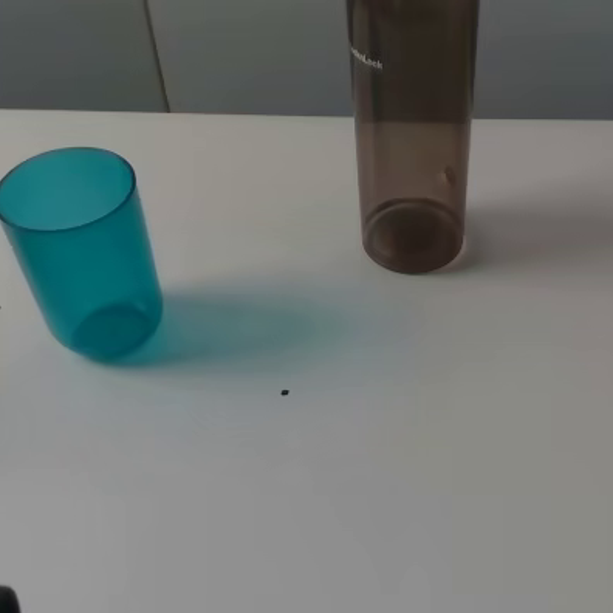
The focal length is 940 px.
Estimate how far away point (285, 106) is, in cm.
76.6
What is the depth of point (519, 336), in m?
0.483
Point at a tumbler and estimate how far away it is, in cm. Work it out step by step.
Location: (79, 253)
Edge pixels: (23, 269), (149, 240)
Size in pixels = √((149 − 23)² + (269 − 240)²) = 129 px
Physical size ≈ 5.9 cm
Distance = focal length × physical size ÷ size in pixels = 940 × 5.9 ÷ 129 = 43.0 cm
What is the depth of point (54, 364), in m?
0.478
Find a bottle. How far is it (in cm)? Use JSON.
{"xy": [414, 140], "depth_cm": 45.3}
